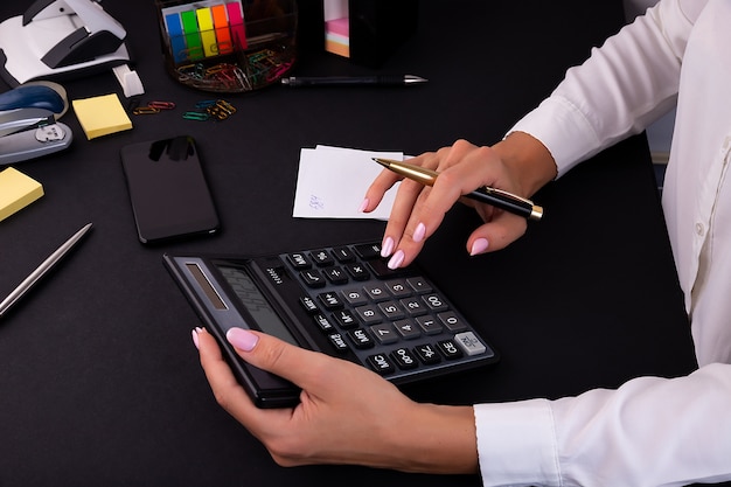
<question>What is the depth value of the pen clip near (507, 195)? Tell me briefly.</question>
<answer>The camera is separated from the pen clip near (507, 195) by 90.7 centimetres.</answer>
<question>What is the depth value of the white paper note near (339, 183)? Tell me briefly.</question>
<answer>The camera is separated from the white paper note near (339, 183) by 96.8 centimetres.</answer>
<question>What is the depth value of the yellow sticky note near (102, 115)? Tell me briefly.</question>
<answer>The camera is separated from the yellow sticky note near (102, 115) by 101.3 centimetres.</answer>
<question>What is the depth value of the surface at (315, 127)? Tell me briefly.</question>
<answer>The camera is separated from the surface at (315, 127) by 102.9 centimetres.</answer>
